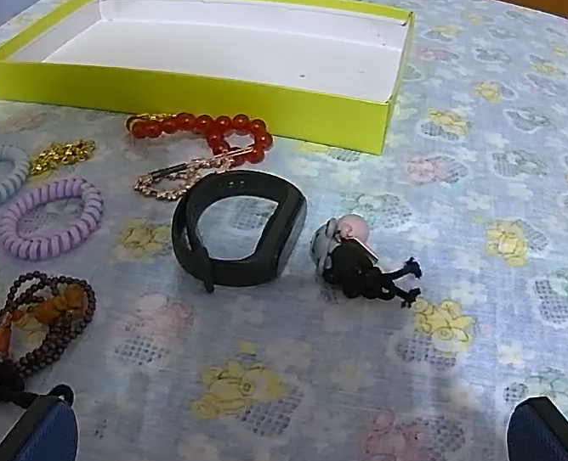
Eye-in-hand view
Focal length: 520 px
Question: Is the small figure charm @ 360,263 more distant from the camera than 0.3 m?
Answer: no

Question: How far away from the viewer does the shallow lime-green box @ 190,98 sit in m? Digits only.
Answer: 0.295

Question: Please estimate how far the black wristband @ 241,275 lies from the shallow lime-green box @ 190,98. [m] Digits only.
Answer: 0.133

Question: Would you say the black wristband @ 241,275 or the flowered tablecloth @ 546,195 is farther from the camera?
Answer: flowered tablecloth

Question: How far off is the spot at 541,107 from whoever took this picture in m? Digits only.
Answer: 0.337

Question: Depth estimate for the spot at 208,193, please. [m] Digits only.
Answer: 0.248

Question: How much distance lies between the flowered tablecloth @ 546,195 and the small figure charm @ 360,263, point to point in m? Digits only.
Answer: 0.132

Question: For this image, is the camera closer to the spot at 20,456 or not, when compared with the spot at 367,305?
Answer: yes

